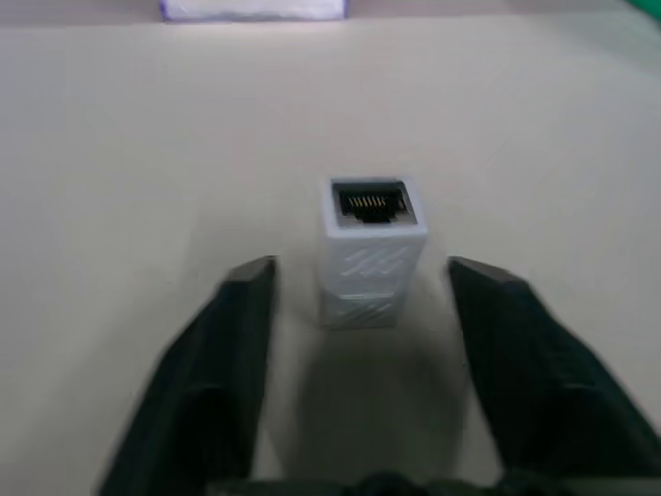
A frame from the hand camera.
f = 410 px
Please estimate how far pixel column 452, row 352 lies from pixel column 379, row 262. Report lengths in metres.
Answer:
0.031 m
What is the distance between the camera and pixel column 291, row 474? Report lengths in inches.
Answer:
3.1 in
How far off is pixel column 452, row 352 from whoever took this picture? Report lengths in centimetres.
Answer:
9.7 cm
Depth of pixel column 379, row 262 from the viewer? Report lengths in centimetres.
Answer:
8.6 cm
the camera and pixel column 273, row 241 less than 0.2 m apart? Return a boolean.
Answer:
true
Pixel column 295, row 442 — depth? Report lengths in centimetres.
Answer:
8.3 cm
